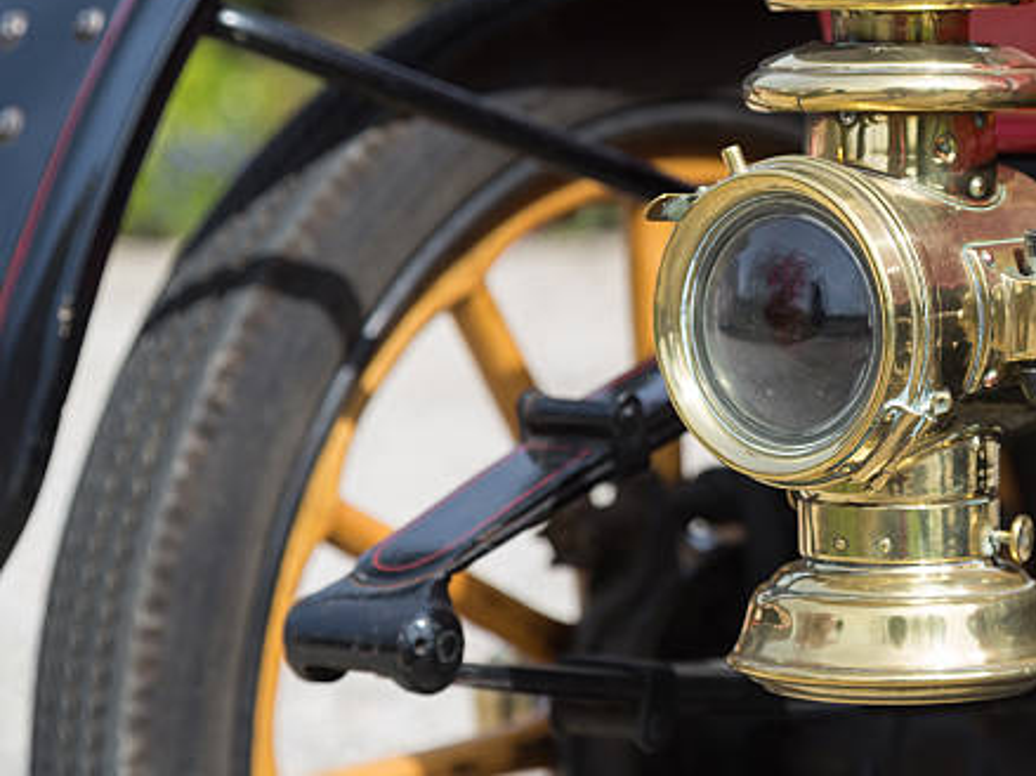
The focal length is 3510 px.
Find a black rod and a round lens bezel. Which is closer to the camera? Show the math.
Black rod: pixel (440, 102), depth ≈ 162.7 cm
Round lens bezel: pixel (888, 286), depth ≈ 125.1 cm
Depths: 125.1 < 162.7
Closer: round lens bezel
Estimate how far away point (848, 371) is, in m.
1.276
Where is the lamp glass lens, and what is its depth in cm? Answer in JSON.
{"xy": [787, 326], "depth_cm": 128.3}
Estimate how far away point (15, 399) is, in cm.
144.0
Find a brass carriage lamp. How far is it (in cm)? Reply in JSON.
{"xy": [883, 329], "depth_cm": 125.5}
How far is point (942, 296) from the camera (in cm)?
126.5
